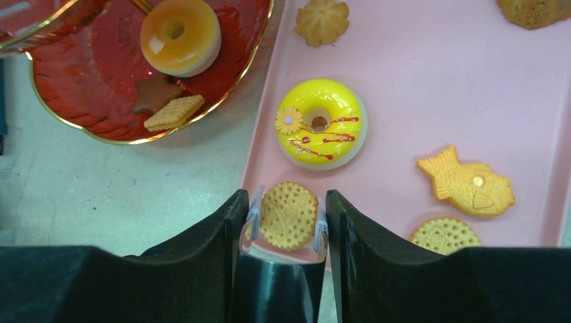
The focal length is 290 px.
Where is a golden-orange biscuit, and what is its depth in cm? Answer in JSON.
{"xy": [288, 220], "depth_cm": 14.1}
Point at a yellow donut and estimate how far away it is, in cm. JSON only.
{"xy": [322, 120], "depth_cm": 21.7}
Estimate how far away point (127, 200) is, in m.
0.27
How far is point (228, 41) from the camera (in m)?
0.26
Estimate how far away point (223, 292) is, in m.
0.10
